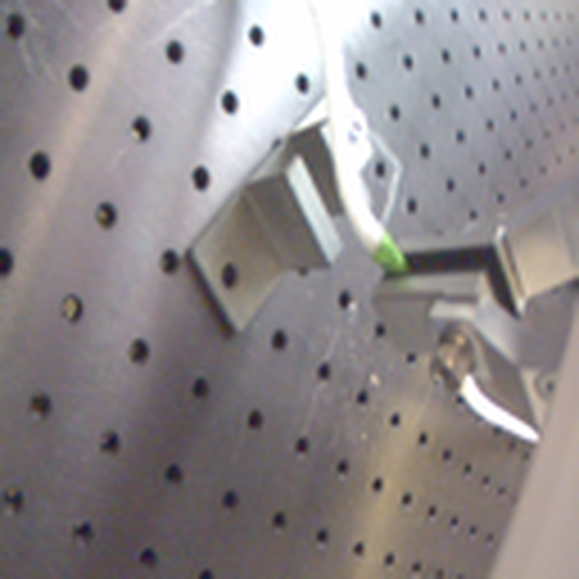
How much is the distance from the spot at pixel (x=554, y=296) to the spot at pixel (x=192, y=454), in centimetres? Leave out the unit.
29.8

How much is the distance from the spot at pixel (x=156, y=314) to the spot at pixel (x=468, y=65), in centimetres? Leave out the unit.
21.5

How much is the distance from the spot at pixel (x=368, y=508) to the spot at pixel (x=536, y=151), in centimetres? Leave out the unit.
23.5

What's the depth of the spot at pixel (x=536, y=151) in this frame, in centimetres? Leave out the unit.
31.7

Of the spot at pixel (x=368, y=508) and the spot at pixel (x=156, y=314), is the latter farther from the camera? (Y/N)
N

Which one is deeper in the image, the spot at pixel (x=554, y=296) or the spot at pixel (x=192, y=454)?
spot at pixel (x=554, y=296)

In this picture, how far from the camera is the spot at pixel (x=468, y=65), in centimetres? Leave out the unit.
26.3

